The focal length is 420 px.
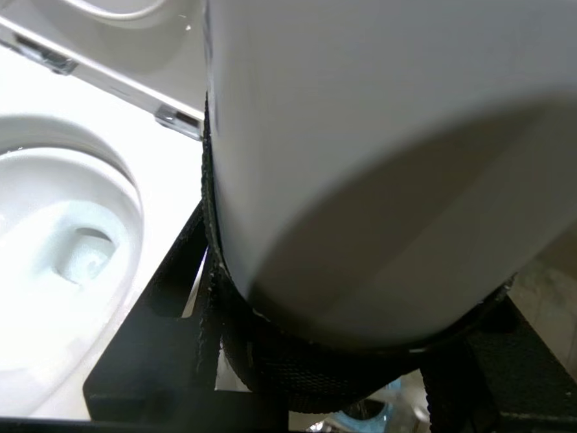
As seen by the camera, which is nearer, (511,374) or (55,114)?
(511,374)

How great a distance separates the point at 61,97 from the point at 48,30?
0.242 ft

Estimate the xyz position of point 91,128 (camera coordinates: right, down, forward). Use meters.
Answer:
(-0.227, -0.101, 0.473)

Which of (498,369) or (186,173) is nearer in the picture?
(498,369)

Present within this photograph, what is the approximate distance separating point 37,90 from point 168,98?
167mm

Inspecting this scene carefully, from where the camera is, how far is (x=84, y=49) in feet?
1.437

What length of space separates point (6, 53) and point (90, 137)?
142mm

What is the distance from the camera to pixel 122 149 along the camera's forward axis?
18.57 inches

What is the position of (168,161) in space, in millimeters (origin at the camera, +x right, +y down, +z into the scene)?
(-137, -63, 474)

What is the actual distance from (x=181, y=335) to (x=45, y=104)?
497 mm

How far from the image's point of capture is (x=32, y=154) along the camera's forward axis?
1.700 feet

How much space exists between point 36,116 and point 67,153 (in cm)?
6.0

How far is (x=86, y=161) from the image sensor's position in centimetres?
51.5

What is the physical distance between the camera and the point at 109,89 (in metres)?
0.474

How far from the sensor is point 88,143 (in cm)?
49.1

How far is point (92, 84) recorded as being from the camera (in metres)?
0.482

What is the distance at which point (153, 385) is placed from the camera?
69mm

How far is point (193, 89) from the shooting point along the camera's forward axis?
418mm

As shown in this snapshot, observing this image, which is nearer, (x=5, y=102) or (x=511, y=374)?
(x=511, y=374)

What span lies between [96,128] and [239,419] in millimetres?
482

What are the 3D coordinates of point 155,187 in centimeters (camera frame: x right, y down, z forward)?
(-15.0, -3.3, 46.7)
